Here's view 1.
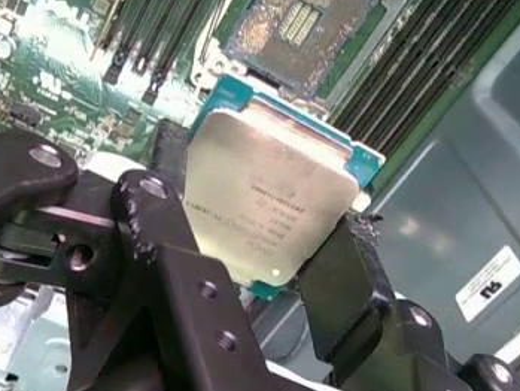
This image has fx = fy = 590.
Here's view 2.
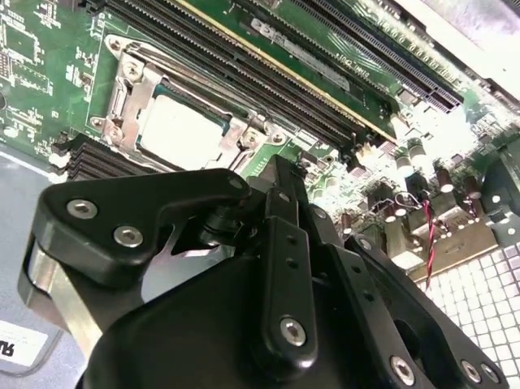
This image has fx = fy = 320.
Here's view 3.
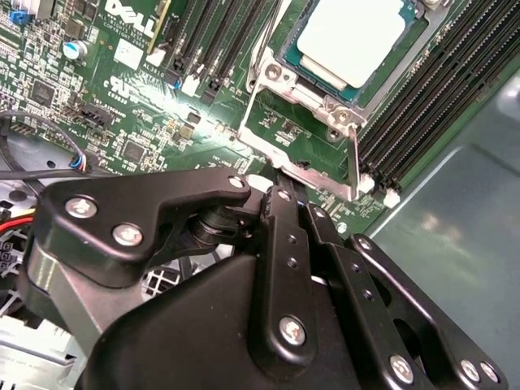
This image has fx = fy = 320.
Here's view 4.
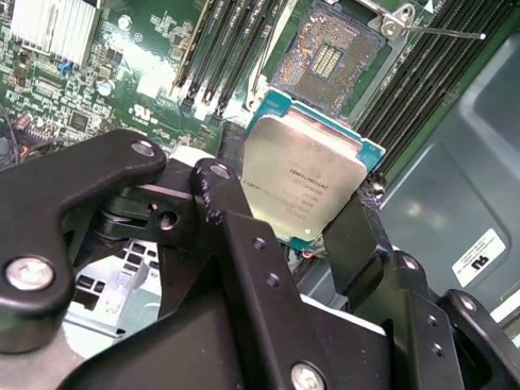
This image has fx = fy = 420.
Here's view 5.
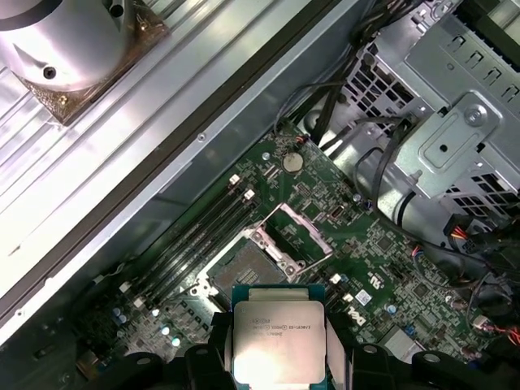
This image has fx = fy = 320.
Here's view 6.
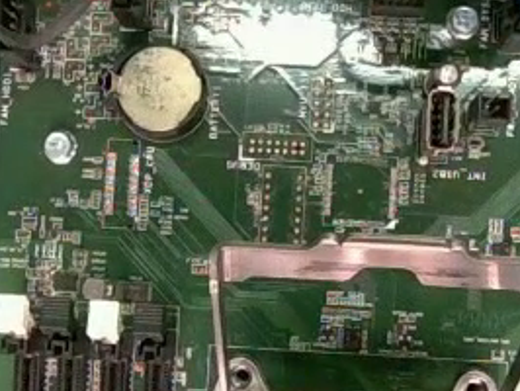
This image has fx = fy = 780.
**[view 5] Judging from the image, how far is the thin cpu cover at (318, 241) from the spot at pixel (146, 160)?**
0.199 meters

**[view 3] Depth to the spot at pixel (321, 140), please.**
0.196 meters

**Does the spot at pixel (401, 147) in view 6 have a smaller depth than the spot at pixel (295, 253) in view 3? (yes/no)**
no

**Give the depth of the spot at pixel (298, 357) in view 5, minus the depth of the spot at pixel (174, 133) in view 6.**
-0.042 meters

